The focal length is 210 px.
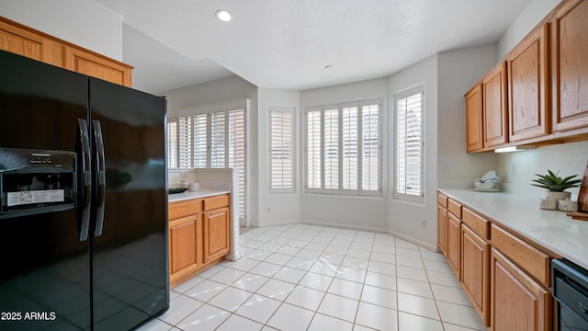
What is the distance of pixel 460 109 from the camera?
278 centimetres

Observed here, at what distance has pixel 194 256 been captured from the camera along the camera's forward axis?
7.33 feet

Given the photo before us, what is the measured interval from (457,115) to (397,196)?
1.44 metres

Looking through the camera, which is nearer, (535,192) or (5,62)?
(5,62)

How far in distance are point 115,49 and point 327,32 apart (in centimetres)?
215

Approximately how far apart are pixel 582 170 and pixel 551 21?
1.07 m

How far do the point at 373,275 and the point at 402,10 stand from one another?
268 centimetres

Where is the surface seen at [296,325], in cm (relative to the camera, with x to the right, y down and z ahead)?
(2, 119, 161)

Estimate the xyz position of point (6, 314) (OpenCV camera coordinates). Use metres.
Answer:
(-1.36, 0.71, 1.01)

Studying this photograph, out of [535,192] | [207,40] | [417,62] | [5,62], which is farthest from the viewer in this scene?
[417,62]

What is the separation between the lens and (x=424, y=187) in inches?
120

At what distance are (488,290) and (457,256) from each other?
2.15 feet

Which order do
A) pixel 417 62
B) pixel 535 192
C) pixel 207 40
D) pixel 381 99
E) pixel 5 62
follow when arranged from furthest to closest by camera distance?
1. pixel 381 99
2. pixel 417 62
3. pixel 207 40
4. pixel 535 192
5. pixel 5 62

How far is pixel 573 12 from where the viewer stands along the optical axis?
47.4 inches

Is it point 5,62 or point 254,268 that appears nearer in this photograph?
point 5,62

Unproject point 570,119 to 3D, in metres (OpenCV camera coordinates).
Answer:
(1.60, -0.26, 1.24)

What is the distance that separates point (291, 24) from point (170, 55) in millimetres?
2222

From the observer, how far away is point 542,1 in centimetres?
186

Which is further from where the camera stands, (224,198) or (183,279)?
(224,198)

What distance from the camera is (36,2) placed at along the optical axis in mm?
1603

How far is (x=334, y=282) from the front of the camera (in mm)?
2184

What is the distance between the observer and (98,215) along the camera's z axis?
1285mm

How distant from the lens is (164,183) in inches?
68.7
